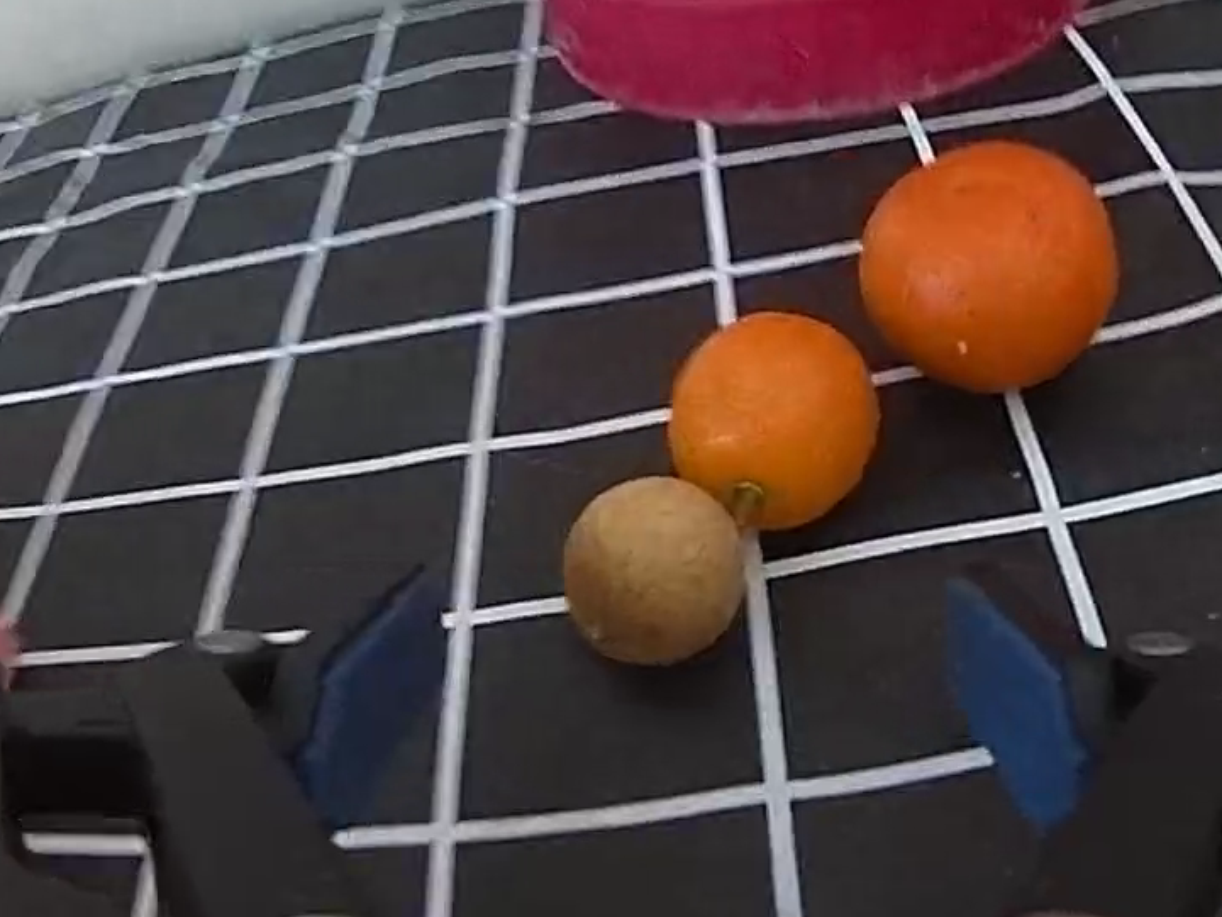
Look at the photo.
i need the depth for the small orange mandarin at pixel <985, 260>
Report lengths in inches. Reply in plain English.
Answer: The camera is separated from the small orange mandarin at pixel <985, 260> by 7.3 in.
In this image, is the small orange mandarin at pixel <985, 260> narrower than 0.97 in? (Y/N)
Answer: N
